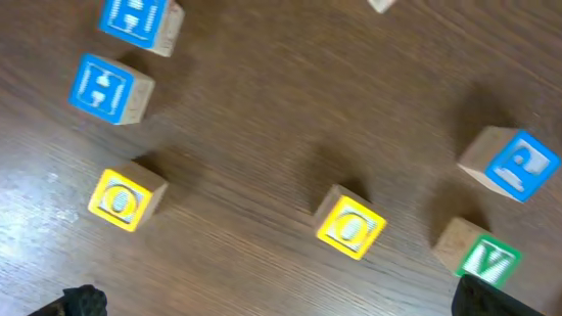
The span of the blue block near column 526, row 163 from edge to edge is 3.0cm.
